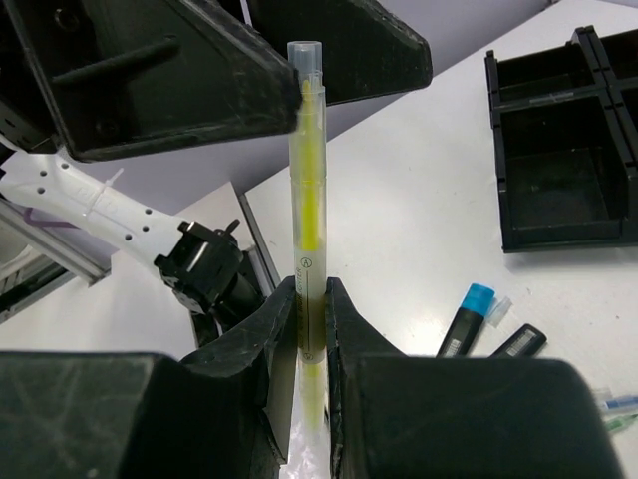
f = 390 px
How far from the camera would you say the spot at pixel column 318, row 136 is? 4.0 inches.
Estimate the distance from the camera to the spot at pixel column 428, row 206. 20.8 inches.
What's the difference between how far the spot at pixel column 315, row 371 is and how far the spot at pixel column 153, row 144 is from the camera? 1.2 inches.
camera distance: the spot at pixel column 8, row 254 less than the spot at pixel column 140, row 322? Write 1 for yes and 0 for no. 0
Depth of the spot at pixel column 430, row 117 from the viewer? 25.3 inches.
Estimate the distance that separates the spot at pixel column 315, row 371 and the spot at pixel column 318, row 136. 3.3 inches.
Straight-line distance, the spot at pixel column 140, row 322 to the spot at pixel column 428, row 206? 18.3 inches.
